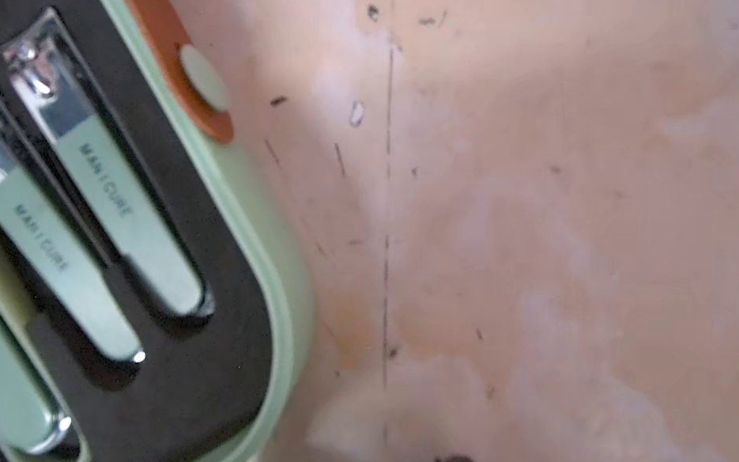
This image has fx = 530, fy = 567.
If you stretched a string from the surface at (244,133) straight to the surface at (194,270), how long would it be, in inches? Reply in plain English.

Going straight from the surface at (244,133) to the surface at (194,270) covers 1.0 in.

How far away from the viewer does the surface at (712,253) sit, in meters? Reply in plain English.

From the lens, the surface at (712,253) is about 0.097 m away.

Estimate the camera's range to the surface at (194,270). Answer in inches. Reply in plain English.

The surface at (194,270) sits 3.6 in from the camera.

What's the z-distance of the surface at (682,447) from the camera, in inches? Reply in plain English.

From where the picture was taken, the surface at (682,447) is about 4.0 in away.

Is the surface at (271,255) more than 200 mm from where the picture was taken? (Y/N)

N.

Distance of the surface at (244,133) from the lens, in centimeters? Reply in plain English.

The distance from the camera to the surface at (244,133) is 10.1 cm.

